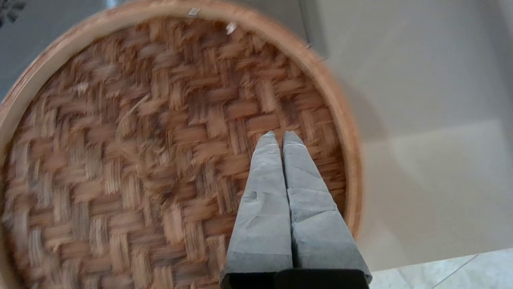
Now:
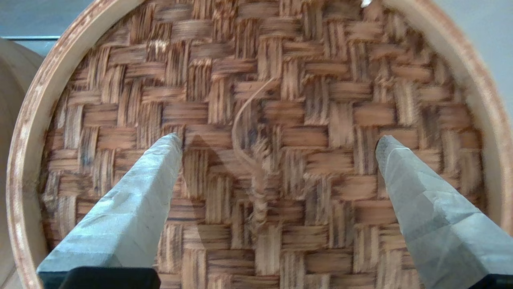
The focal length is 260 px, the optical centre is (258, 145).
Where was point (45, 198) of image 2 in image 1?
[4, 219]
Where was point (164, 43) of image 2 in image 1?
[84, 86]
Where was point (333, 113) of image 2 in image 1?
[209, 113]
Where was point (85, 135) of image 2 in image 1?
[30, 164]
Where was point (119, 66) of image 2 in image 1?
[53, 108]
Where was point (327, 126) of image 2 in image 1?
[205, 123]
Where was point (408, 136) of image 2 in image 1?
[270, 120]
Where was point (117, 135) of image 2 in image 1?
[53, 159]
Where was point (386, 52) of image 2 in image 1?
[248, 63]
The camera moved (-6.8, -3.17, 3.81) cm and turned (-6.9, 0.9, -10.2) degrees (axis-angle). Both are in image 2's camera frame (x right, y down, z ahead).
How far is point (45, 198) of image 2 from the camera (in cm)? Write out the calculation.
Same point in image 1: (4, 219)
Lens distortion: small
Without the rotation = (4, 219) rotated by (6.9, -0.9, 10.2) degrees = (-6, 141)
Parallax in y = 141 - 198 = -57 px
Pixels from centre = 141 - 145 = -4 px
Depth = (focal length · move down - pixels from centre · move ahead) / parallax = (260 · (-3.17) - (-4) · 3.81) / (-57) = (-824.2 - (-15.24)) / (-57) = -808.96 / (-57) = 14.2 cm
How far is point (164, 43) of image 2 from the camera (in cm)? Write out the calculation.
Same point in image 1: (84, 86)
Lens distortion: small
Without the rotation = (84, 86) rotated by (6.9, -0.9, 10.2) degrees = (87, 19)
Parallax in x = 87 - 164 = -77 px
Pixels from centre = 87 - 258 = -171 px
Depth = (focal length · move right - pixels from centre · move ahead) / parallax = (260 · (-6.8) - (-171) · 3.81) / (-77) = (-1768 - (-651.51)) / (-77) = -1116.49 / (-77) = 14.5 cm
